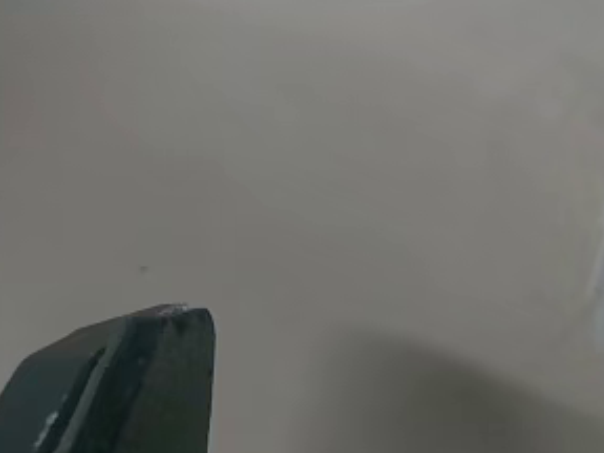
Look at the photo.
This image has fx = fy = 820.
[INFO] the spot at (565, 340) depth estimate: 11.8 centimetres
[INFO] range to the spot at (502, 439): 10.8 centimetres
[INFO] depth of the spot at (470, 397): 11.3 centimetres
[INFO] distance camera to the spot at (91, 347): 8.0 centimetres
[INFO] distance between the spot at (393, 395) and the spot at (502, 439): 1.6 centimetres
